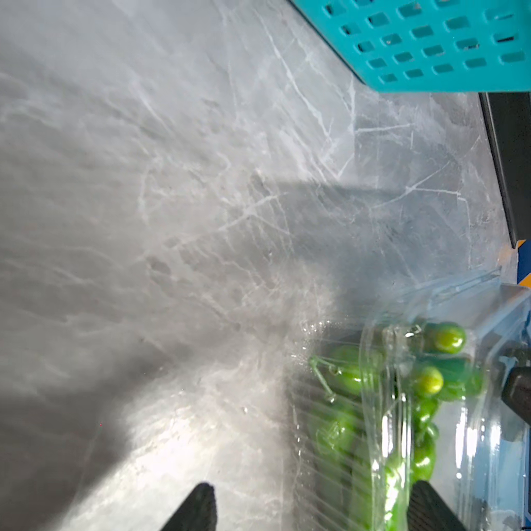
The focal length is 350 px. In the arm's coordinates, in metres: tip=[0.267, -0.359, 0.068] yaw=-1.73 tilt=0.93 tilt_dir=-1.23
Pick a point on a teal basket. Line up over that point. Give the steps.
Teal basket: at (431, 46)
Spot straight below the gripper: (212, 445)
Gap right in the image ≈ 0.067 m
Gap up in the image ≈ 0.141 m
Image right, in the arm's axes = (cos(yaw), sin(yaw)) = (cos(-1.73), sin(-1.73)) = (-0.159, -0.987)
Image up, in the arm's axes = (-sin(yaw), cos(yaw)) = (0.987, -0.159)
Move = gap right · image right + gap up · image up = 0.067 · (-0.159, -0.987) + 0.141 · (0.987, -0.159) = (0.129, -0.089) m
New position = tip + move = (0.267, -0.359) + (0.129, -0.089) = (0.396, -0.448) m
Distance to move = √(0.129² + (-0.089)²) = 0.157 m
Already lined up (within 0.02 m)? 0.157 ≥ 0.02, so no
